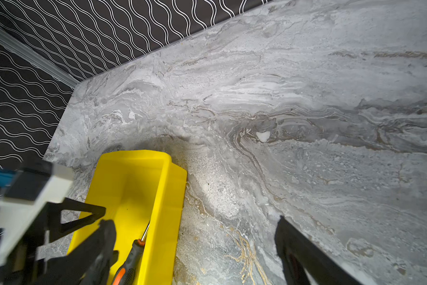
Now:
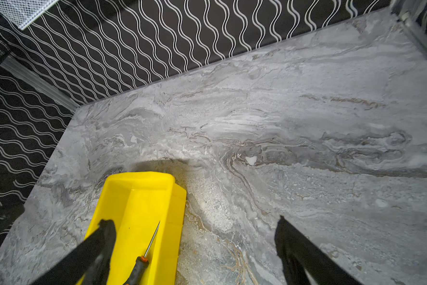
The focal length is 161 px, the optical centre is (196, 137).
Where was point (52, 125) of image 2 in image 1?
[53, 102]
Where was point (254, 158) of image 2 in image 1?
[267, 133]
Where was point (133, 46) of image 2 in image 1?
[126, 7]
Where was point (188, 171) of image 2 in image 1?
[189, 150]
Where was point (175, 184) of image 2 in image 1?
[172, 163]
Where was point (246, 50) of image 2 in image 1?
[260, 2]
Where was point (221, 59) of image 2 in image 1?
[230, 16]
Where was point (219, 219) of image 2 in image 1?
[224, 203]
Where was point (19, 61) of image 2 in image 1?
[9, 33]
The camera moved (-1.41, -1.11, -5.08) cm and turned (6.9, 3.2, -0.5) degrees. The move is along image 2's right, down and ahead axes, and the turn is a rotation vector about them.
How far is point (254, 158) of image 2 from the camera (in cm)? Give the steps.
Same point in image 1: (267, 133)
Lens distortion: small
With the camera's turn undone = (267, 133) rotated by (-6.9, -3.2, 0.5) degrees = (257, 153)
Parallax in y = 153 - 158 = -5 px, too small to triangulate
Estimated depth ≈ 32.0 cm
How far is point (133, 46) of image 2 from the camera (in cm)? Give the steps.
Same point in image 1: (126, 7)
Lens distortion: small, but non-square pixels can throw off triangulation
Estimated depth ≈ 54.8 cm
